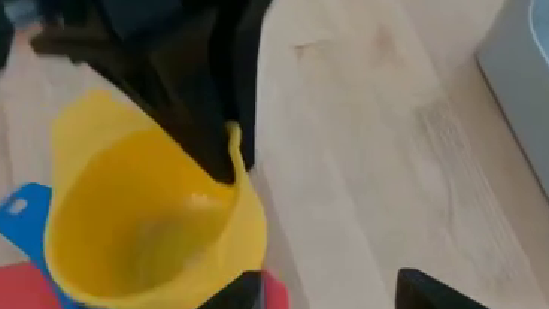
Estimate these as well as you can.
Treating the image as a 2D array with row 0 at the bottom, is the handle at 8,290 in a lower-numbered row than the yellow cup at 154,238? yes
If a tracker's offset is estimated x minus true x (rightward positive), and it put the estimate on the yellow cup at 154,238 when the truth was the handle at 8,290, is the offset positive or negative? positive
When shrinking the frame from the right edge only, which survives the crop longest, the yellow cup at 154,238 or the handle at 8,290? the handle
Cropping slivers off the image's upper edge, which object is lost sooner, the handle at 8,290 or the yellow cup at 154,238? the yellow cup
